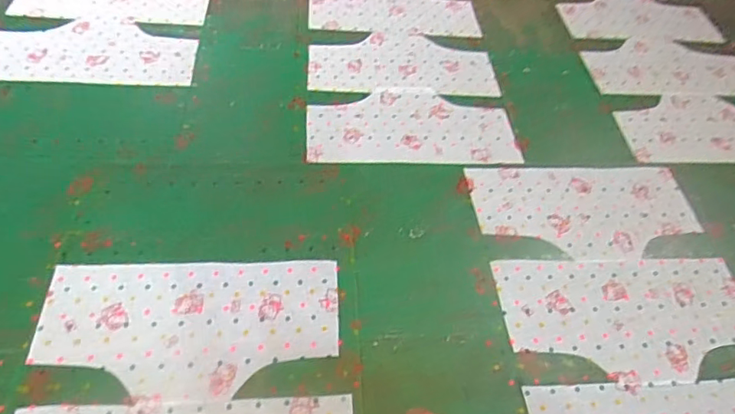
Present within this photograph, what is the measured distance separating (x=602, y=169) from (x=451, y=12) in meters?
0.459

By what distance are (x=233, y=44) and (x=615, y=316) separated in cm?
74.7

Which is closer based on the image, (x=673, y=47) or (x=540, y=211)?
(x=540, y=211)

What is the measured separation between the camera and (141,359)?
1.815 ft

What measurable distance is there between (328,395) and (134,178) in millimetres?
400

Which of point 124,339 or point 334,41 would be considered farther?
point 334,41

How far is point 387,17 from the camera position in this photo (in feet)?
3.339

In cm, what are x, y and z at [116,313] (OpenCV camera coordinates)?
(-28.3, 12.0, 58.2)

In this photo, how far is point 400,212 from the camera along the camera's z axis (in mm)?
711

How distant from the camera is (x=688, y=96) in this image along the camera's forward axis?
94.0 cm

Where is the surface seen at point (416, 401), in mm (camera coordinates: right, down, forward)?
(52, 208, 553)

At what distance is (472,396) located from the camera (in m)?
0.563

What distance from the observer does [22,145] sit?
725 mm

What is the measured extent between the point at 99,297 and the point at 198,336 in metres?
0.129

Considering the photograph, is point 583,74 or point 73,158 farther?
point 583,74

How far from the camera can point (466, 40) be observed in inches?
39.20

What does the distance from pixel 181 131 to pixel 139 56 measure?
204 mm

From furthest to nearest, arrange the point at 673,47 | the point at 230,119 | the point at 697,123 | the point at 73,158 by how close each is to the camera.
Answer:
the point at 673,47 > the point at 697,123 > the point at 230,119 > the point at 73,158

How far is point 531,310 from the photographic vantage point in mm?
637

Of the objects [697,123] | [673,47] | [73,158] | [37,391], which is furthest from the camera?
[673,47]

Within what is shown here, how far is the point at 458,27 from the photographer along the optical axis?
1015 mm

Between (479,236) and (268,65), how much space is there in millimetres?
472

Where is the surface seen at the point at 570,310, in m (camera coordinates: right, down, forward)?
(0.253, 0.128, 0.641)
